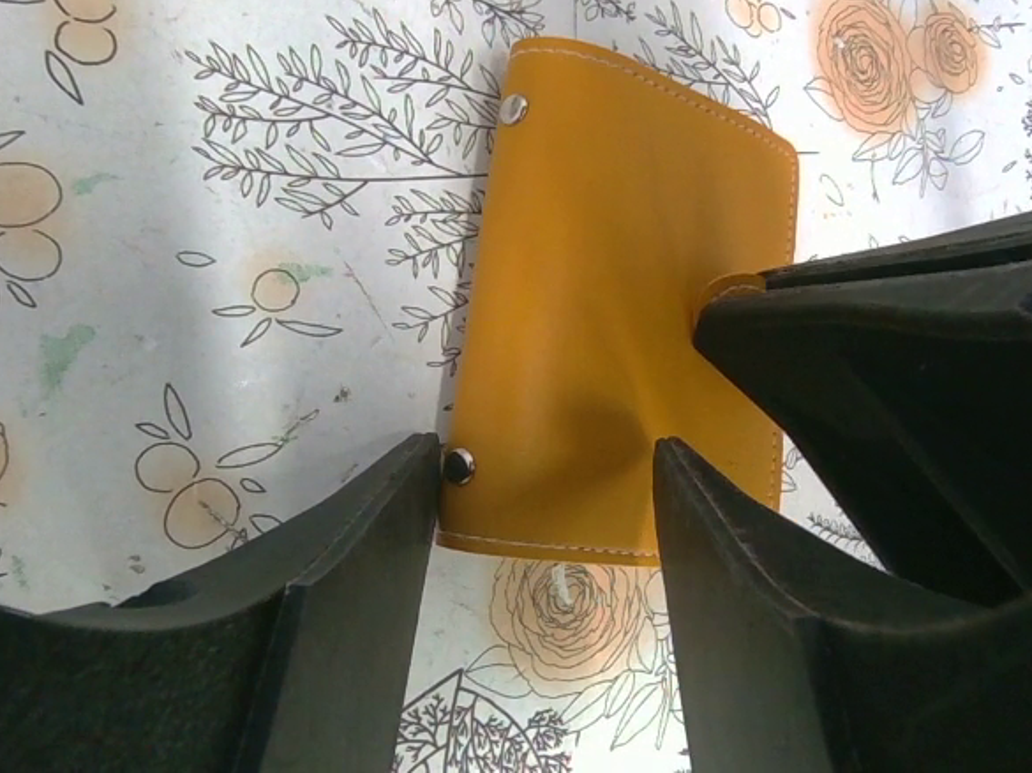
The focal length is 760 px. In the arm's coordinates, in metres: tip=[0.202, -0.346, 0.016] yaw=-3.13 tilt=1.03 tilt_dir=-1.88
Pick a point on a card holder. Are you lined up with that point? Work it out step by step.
Card holder: at (609, 262)
Spot straight below the gripper: (546, 453)
Error right in the picture ≈ 0.014 m
Error up in the picture ≈ 0.040 m
Picture right, in the arm's axes = (cos(yaw), sin(yaw)) = (cos(-3.13), sin(-3.13)) = (-1.000, -0.012)
Picture up, in the arm's axes = (-sin(yaw), cos(yaw)) = (0.012, -1.000)
Move = error right * picture right + error up * picture up = 0.014 * (-1.000, -0.012) + 0.040 * (0.012, -1.000) = (-0.014, -0.040) m
New position = tip + move = (0.202, -0.346) + (-0.014, -0.040) = (0.188, -0.386) m
Distance to move = sqrt((-0.014)^2 + (-0.040)^2) = 0.042 m
Lined up (within 0.02 m)? 0.042 >= 0.02, so no
